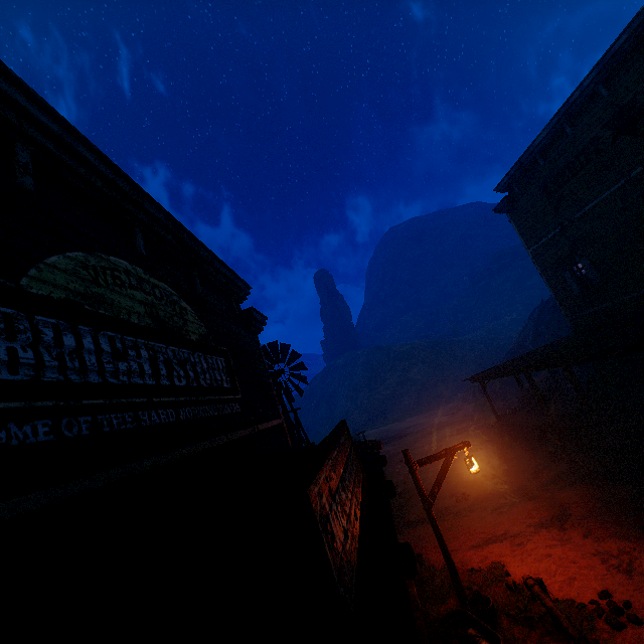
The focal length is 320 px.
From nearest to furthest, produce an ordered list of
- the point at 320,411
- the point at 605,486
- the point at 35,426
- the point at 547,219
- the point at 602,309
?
the point at 35,426
the point at 605,486
the point at 602,309
the point at 547,219
the point at 320,411

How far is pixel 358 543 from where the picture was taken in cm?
255

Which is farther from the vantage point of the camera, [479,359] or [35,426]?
[479,359]

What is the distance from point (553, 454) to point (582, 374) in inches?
480

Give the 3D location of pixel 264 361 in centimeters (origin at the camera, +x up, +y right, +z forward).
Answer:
(-114, -166, 925)

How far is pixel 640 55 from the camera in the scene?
10.5m

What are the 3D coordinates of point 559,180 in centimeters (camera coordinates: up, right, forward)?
(633, 1065, 1441)

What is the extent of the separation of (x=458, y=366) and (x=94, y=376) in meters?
51.7

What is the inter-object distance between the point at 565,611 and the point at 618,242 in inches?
522

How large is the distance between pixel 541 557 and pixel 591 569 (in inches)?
41.4

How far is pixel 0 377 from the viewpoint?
2.38m

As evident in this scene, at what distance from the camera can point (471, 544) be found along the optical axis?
30.4 feet

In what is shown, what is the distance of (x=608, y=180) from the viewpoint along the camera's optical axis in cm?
1255

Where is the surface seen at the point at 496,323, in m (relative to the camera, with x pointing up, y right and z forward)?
(-0.30, 35.17, 64.88)

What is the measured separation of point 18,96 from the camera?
3.17 m

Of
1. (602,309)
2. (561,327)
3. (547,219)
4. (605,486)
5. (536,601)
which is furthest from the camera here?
(561,327)

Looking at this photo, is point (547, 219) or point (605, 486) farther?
point (547, 219)

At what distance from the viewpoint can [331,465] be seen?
105 inches

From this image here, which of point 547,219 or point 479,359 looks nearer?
point 547,219

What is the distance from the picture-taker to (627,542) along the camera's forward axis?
7180 mm

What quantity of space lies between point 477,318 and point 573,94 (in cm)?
6781

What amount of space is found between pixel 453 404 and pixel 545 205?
28357mm

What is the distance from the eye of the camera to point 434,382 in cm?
4778
